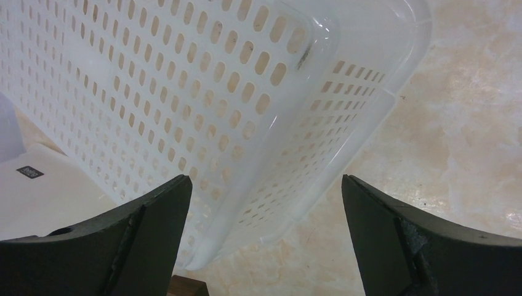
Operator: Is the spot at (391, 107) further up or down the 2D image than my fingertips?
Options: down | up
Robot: up
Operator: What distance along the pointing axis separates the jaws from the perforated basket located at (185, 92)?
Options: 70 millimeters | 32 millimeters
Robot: 32 millimeters
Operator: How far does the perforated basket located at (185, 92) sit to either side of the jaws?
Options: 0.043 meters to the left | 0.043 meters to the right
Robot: 0.043 meters to the left
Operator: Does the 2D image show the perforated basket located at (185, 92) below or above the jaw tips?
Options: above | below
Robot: above
